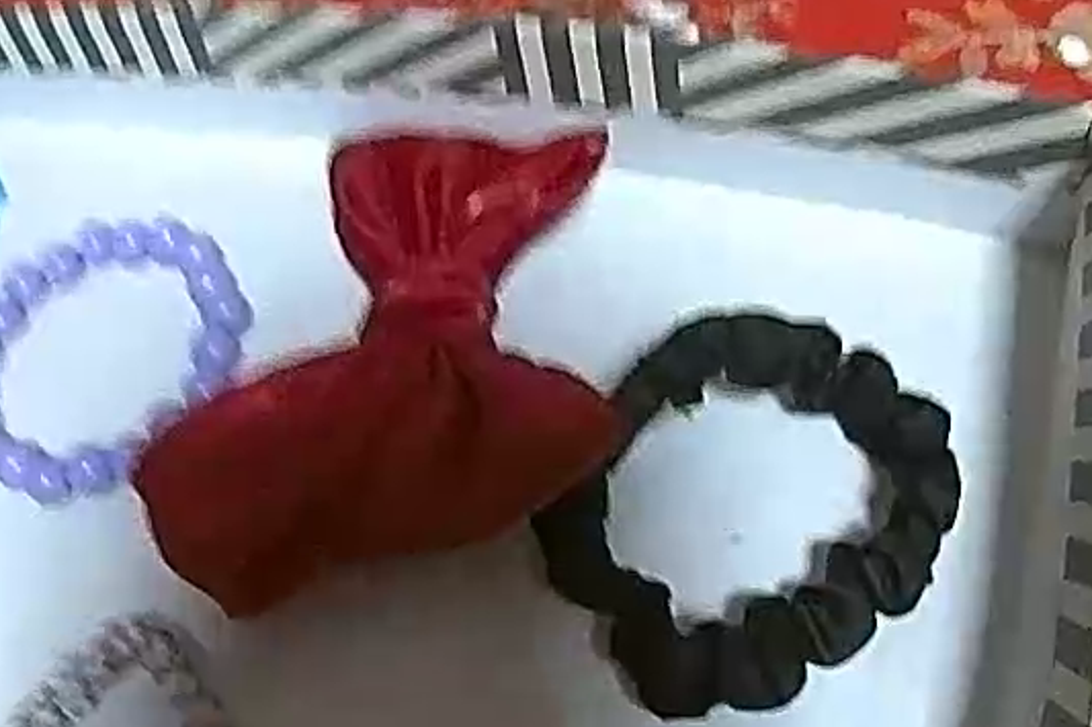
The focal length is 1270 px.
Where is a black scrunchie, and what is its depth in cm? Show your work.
Location: (754, 658)
Edges: (635, 366), (865, 643)
Size in the image = sqrt((865 - 635)**2 + (643 - 366)**2) = 360 px
Actual size ~ 5.5 cm
Depth = focal length * actual size / size in the image = 1270 * 5.5 / 360 = 19.4 cm
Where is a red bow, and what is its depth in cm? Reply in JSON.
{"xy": [390, 445], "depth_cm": 19.6}
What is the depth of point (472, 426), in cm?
19.3
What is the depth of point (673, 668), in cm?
18.2
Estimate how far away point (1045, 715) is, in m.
0.154
